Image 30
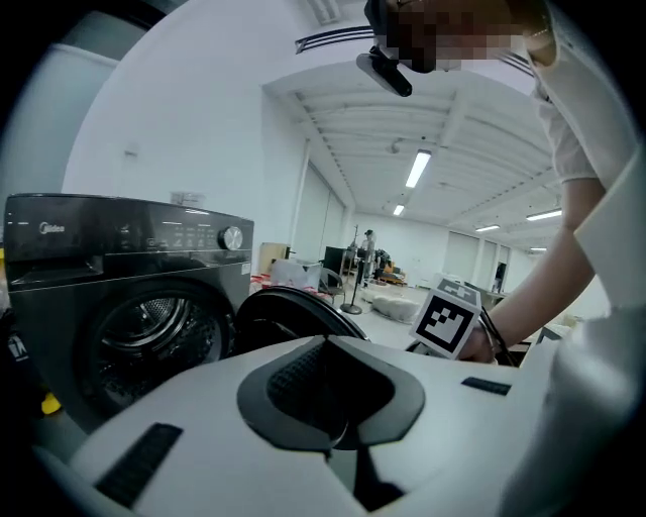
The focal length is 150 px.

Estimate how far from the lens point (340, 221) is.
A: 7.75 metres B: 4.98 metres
B
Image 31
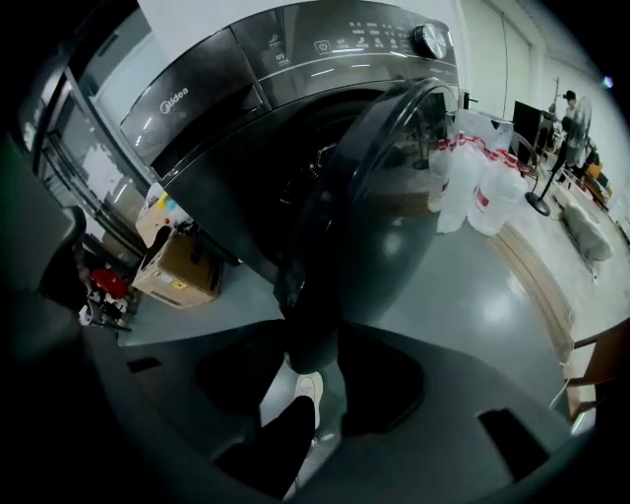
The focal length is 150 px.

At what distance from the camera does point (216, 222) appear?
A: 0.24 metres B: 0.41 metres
A
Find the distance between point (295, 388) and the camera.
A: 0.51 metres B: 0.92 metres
A
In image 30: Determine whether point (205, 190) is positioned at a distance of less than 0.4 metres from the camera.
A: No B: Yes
A
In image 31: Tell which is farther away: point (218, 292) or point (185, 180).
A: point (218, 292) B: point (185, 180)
A
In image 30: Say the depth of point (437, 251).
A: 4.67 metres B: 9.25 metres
A
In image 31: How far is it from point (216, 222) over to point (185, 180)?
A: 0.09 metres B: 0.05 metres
A
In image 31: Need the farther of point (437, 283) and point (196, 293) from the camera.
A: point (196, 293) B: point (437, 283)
A
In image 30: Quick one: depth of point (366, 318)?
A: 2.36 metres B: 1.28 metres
A
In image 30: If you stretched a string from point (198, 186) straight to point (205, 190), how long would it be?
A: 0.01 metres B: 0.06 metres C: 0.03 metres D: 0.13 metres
B
